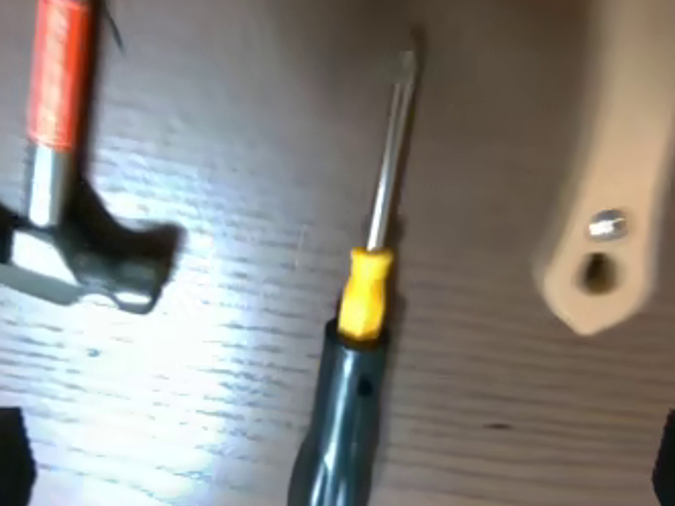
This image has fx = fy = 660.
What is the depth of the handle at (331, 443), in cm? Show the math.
Actual size ~ 1.9 cm
Edges: (305, 438), (373, 452)
Size in the image = sqrt((373 - 305)**2 + (452 - 438)**2) = 69 px
Depth = focal length * actual size / size in the image = 660 * 1.9 / 69 = 18.2 cm
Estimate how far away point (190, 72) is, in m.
0.160
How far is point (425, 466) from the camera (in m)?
0.200
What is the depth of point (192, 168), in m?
0.169
